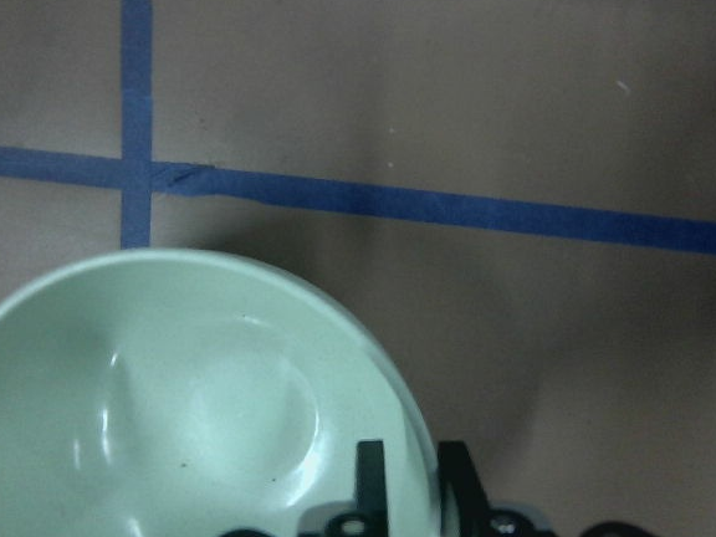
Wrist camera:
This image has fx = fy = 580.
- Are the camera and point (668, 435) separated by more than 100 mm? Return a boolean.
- True
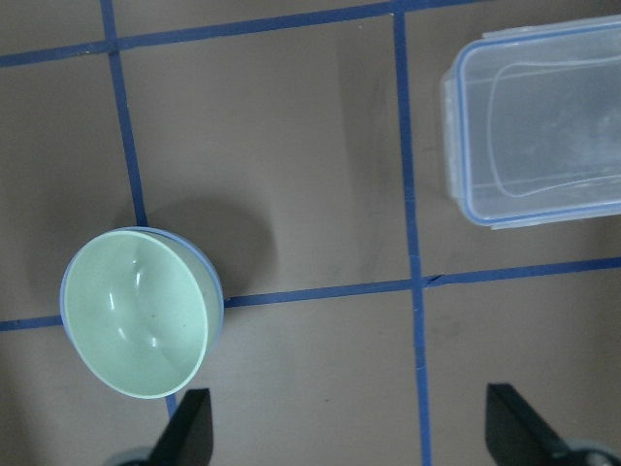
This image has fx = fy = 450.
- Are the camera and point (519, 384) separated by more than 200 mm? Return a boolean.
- True
